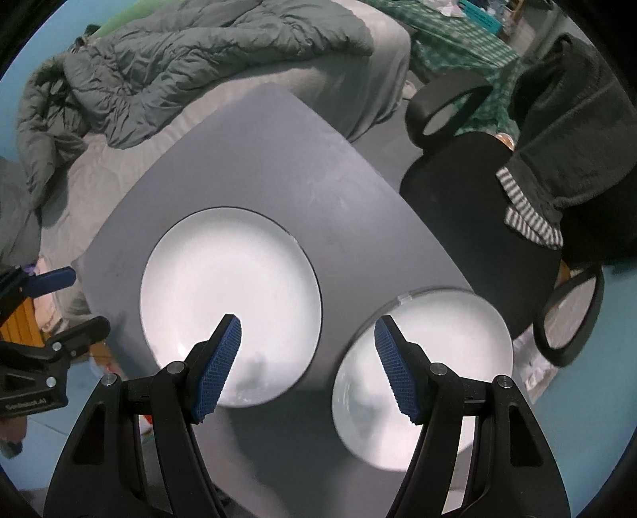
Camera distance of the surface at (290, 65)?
around 517 mm
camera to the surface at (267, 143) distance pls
around 232 mm
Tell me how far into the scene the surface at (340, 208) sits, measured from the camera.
around 219 mm
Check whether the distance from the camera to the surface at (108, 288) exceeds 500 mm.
no
